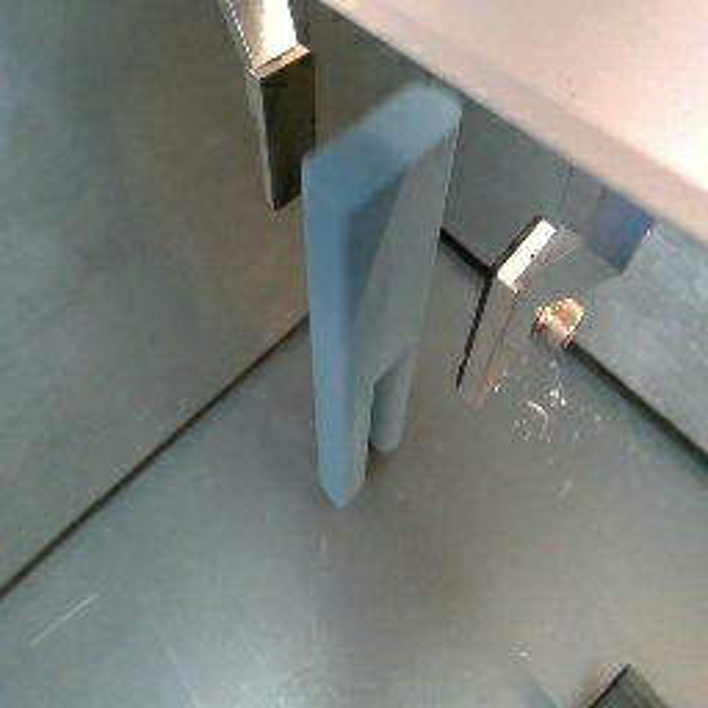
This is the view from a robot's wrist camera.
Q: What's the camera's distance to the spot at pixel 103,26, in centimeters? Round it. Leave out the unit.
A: 21
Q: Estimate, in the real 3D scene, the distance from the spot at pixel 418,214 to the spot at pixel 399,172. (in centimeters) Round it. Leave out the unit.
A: 2
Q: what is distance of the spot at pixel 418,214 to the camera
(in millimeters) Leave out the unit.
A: 133
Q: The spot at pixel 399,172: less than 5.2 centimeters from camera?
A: no
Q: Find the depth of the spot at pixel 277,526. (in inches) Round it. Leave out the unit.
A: 9
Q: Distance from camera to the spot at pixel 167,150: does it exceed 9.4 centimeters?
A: yes
